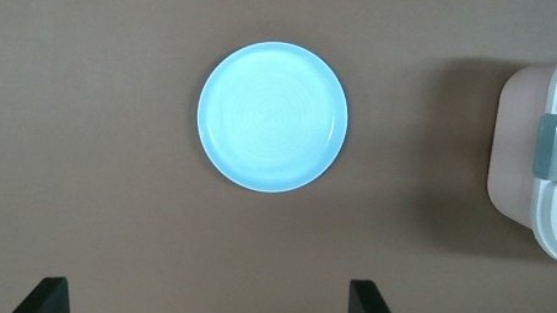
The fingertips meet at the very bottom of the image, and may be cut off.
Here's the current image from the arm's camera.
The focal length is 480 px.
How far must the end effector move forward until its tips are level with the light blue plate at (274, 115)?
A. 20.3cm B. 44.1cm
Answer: B
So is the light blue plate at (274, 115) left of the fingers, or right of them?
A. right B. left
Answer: A
